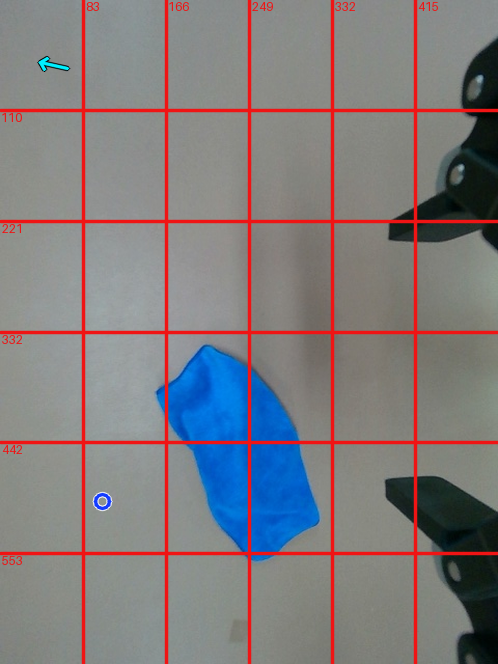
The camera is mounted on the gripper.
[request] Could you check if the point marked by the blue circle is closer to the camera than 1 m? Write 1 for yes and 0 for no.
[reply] 1
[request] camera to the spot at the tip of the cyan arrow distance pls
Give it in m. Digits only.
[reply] 0.491
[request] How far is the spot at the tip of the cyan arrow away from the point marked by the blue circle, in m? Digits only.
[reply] 0.553
